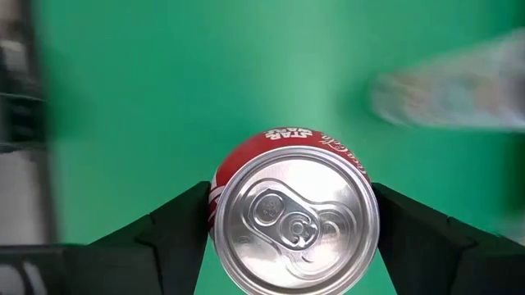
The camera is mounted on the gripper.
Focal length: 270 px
From this vantage point, how far off is the Coke can? Round it. -> About 8 cm
